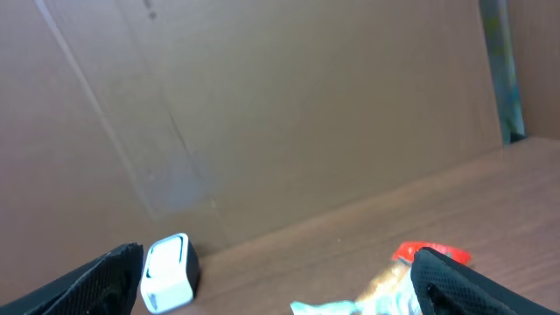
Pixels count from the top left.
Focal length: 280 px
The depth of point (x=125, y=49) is 56.8 centimeters.
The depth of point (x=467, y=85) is 60.1 centimeters.
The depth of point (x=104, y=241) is 67.5 centimeters.
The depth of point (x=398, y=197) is 60.0 centimeters.
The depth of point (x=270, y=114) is 60.6 centimeters.
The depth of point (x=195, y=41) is 56.7 centimeters.
